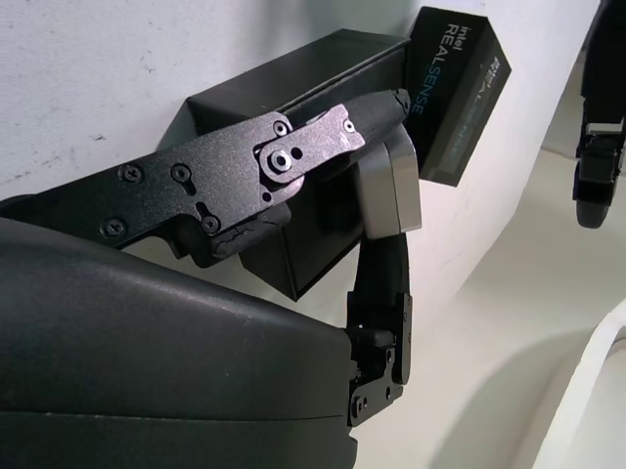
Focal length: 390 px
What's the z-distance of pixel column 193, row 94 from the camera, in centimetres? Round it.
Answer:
14
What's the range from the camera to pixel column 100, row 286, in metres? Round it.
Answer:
0.05
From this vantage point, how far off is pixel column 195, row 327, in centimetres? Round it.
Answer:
6
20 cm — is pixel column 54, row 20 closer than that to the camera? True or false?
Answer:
True
